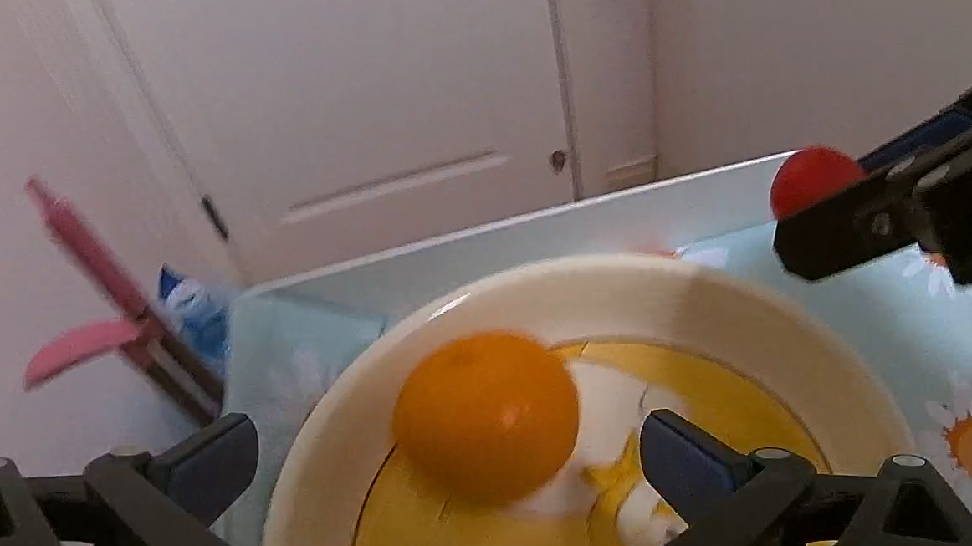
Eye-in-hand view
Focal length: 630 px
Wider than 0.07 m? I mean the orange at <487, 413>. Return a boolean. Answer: False
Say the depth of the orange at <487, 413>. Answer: Around 17.6 cm
